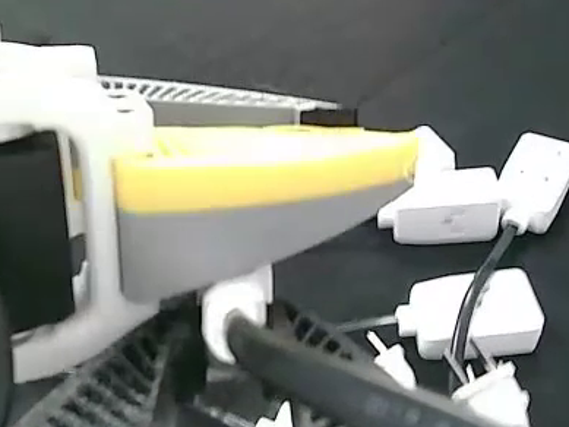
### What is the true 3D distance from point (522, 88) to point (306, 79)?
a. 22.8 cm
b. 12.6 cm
b

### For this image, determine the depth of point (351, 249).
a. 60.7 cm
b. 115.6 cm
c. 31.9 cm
c

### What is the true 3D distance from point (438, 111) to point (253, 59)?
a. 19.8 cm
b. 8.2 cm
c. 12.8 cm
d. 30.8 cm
c

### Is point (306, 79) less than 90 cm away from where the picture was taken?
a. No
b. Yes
b

